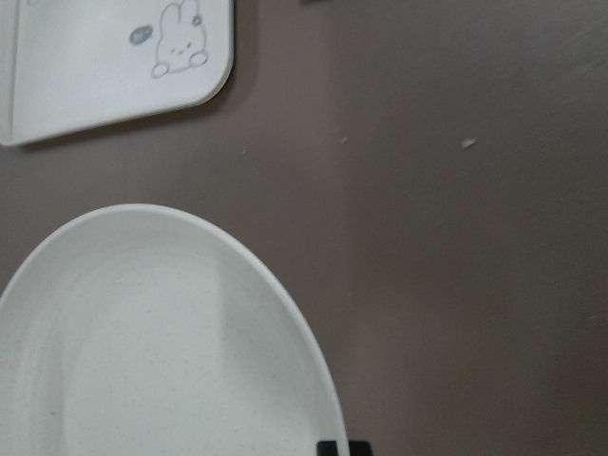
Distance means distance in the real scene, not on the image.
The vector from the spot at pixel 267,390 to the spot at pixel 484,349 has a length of five inches.
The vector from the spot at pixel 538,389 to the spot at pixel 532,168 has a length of five inches.
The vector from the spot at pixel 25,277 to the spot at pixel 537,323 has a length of ten inches.
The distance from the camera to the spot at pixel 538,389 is nine inches.
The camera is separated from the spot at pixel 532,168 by nine inches.
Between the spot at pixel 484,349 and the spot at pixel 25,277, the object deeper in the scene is the spot at pixel 484,349.
